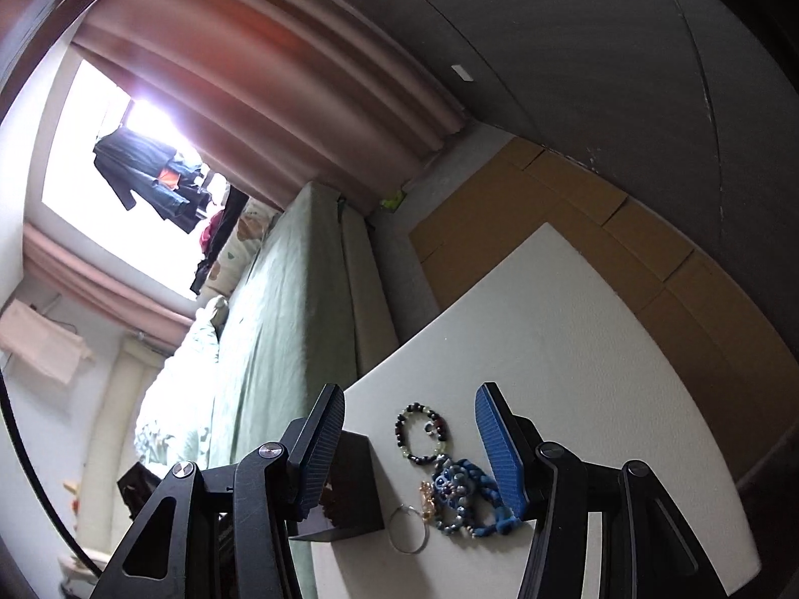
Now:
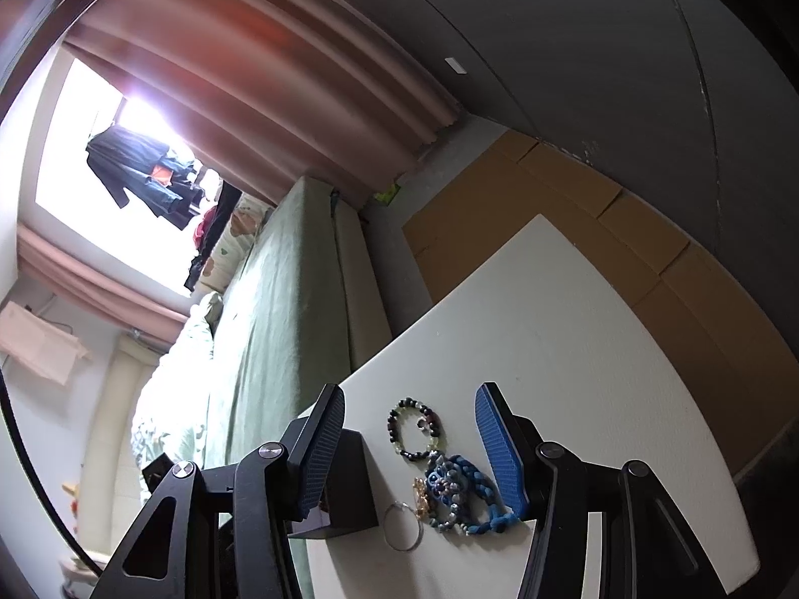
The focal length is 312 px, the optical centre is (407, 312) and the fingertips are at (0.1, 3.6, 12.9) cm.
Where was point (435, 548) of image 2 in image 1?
[440, 551]
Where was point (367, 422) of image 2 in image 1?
[375, 426]
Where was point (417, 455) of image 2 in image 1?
[424, 459]
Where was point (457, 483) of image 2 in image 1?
[464, 486]
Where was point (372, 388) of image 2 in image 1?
[379, 394]
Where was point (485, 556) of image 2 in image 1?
[490, 558]
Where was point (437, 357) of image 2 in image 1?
[444, 362]
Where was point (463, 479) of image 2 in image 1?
[469, 483]
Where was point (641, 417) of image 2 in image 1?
[642, 419]
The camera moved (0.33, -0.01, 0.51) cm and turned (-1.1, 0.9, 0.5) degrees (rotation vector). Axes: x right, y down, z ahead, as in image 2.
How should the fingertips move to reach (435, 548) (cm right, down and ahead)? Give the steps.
Match in image 1: (440, 551)
Lens distortion: too large to triangulate
Depth by eye: about 20.7 cm
Right of the camera: about 2.3 cm
Down from the camera: about 20.0 cm
Offset = (right, down, depth) - fingertips = (2.3, 20.0, 20.7) - (0.1, 3.6, 12.9) = (2.2, 16.4, 7.8) cm
Between the fingers? no
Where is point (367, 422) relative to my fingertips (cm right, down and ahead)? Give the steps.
Match in image 1: (375, 426)
Lens distortion: small
With the camera's turn undone = (375, 426) rotated by (1.1, -0.9, -0.5) degrees = (371, 420)
Disparity in x = 371 - 367 = 4 px, too small to triangulate
Depth by eye: about 33.5 cm
Right of the camera: about -4.5 cm
Down from the camera: about 12.4 cm
Offset = (right, down, depth) - fingertips = (-4.5, 12.4, 33.5) - (0.1, 3.6, 12.9) = (-4.6, 8.8, 20.6) cm
Between the fingers? no
